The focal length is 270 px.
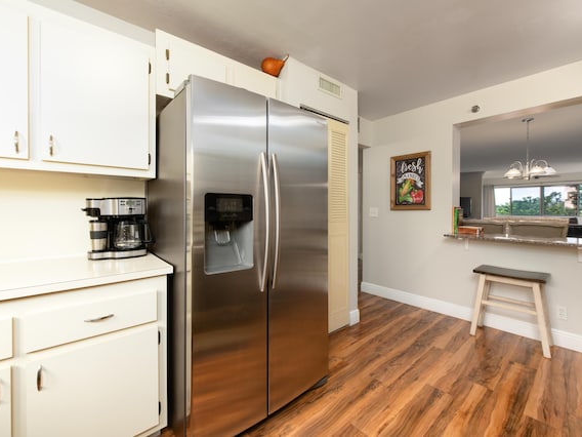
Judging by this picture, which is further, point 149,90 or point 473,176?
point 473,176

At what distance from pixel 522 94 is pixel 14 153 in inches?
152

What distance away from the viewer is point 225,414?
1.34 metres

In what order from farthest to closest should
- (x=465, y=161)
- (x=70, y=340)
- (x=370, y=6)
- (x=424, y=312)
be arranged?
(x=465, y=161), (x=424, y=312), (x=370, y=6), (x=70, y=340)

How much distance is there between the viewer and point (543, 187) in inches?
374

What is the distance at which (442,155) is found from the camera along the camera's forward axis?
3164 mm

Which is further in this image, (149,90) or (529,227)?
(529,227)

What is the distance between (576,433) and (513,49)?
2605 millimetres

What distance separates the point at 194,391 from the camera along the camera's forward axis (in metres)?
1.24

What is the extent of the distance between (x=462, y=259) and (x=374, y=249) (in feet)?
3.56

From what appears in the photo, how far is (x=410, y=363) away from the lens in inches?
84.9

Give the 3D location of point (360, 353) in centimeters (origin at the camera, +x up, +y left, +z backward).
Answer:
(-115, -59, -231)

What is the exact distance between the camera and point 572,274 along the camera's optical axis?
2432 millimetres

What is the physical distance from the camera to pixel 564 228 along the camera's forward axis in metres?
2.72

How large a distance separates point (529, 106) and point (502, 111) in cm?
20

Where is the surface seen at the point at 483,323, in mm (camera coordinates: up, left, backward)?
(-1114, -2035, -2881)

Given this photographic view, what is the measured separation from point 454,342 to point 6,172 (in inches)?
139

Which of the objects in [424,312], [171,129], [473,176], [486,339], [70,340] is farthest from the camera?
[473,176]

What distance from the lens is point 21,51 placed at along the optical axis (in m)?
1.25

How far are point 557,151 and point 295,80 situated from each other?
278 inches

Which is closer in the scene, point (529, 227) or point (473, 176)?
point (529, 227)

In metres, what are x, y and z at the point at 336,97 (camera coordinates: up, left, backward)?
(1.20, -0.45, -2.69)

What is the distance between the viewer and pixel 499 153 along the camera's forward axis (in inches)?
255
